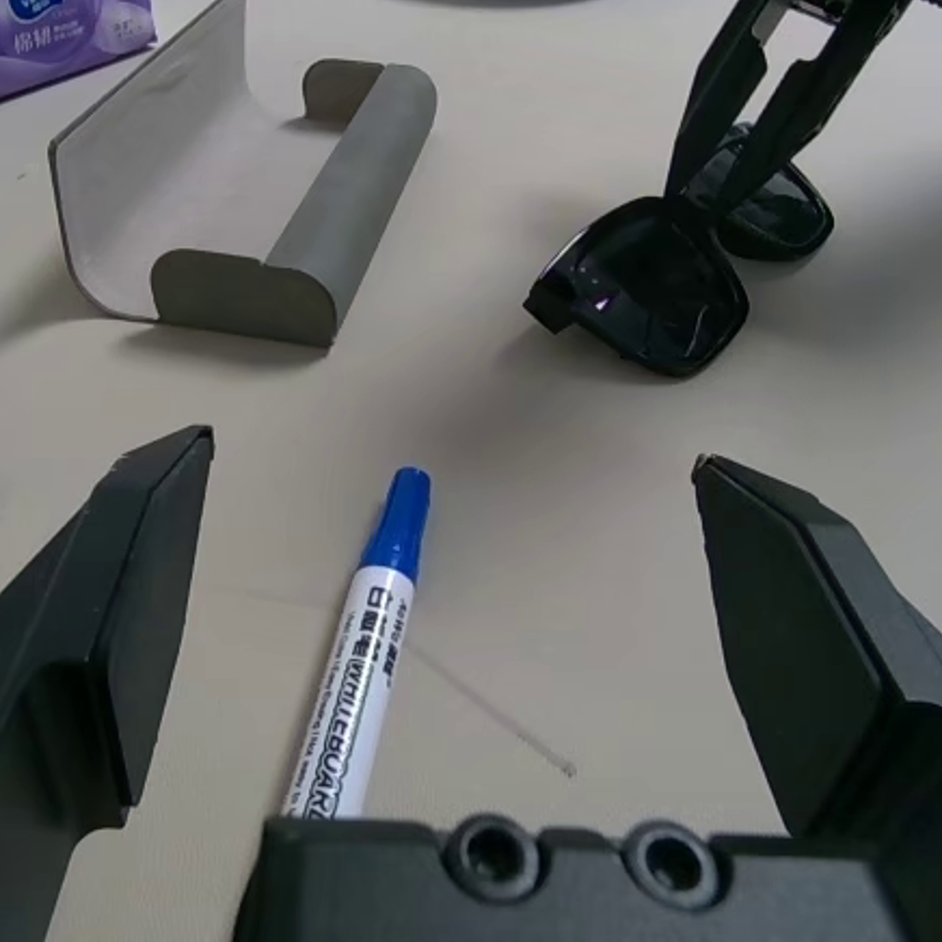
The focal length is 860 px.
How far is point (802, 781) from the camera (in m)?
0.089
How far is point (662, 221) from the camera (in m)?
0.268
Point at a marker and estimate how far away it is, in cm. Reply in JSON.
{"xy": [327, 789], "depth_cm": 15.8}
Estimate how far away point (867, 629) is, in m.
0.082
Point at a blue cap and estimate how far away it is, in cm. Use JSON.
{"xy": [394, 547], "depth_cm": 19.6}
